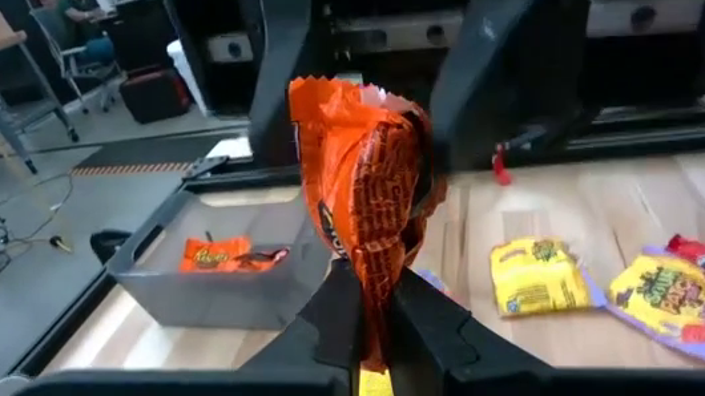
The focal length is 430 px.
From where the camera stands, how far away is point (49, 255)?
7.685ft

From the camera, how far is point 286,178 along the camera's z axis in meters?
0.597

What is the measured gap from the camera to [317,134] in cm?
9.8

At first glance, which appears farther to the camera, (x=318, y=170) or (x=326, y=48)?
(x=326, y=48)

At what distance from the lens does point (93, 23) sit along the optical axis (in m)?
4.108

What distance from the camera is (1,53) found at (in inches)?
140.00

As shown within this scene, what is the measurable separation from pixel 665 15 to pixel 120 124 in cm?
459.6

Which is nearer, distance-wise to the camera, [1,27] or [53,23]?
[1,27]

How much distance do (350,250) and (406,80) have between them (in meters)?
0.100

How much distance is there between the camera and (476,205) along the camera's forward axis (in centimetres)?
48.2

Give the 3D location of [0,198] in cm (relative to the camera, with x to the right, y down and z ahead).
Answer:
(-275.8, 0.4, 320.7)

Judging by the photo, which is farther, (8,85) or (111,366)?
(8,85)

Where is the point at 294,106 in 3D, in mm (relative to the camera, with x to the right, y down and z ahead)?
(-13, -21, 98)

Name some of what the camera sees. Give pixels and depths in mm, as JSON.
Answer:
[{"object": "orange candy packet", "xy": [366, 214], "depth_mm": 84}]

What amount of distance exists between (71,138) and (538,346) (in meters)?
4.650

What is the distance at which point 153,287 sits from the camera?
38.9 cm

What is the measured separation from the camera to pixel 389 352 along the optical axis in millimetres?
87

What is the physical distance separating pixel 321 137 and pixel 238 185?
552 mm
